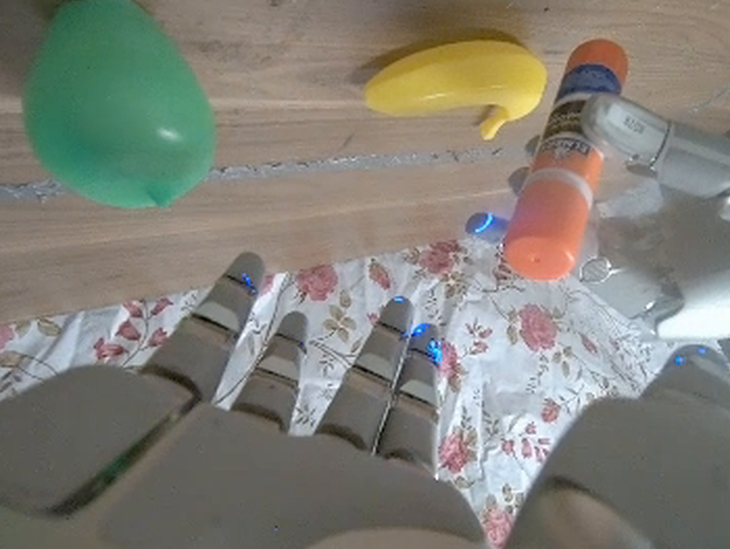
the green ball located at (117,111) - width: 6.5 cm
